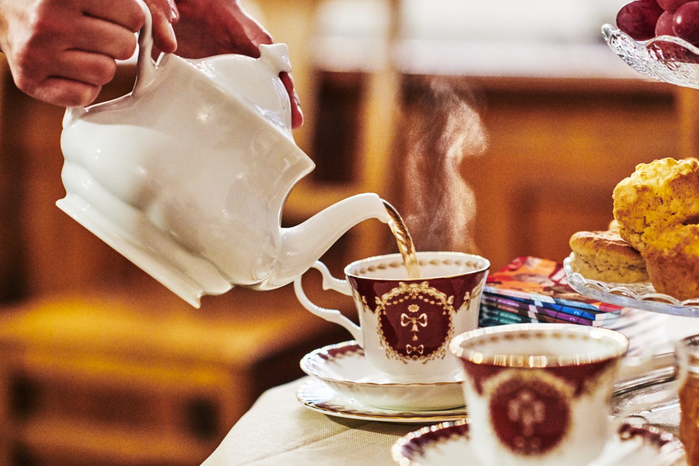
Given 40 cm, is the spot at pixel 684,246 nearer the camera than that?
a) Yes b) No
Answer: b)
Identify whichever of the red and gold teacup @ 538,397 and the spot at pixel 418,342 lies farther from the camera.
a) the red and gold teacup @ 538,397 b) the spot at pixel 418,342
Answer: b)
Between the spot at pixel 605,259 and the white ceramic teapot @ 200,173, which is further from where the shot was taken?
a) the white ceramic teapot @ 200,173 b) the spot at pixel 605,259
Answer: b)
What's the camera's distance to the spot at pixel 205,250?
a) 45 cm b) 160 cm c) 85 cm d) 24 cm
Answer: c)
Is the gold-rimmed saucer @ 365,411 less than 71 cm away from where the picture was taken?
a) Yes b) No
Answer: b)
